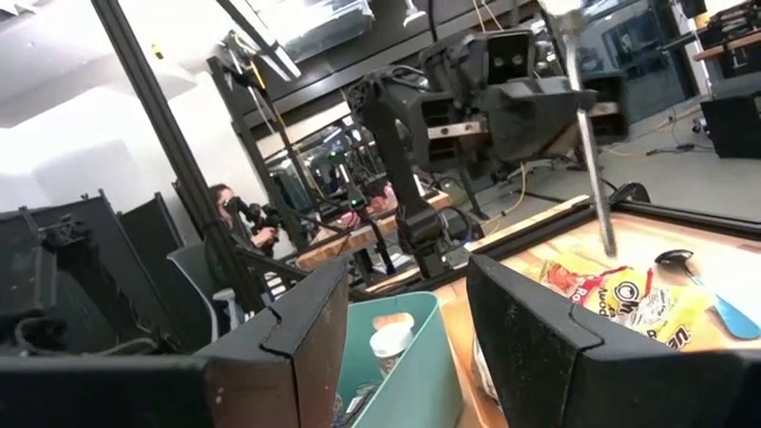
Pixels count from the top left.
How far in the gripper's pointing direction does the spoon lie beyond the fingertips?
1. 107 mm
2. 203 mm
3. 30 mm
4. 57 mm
2.

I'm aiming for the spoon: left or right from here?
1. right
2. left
1.

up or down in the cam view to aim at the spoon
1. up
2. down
2.

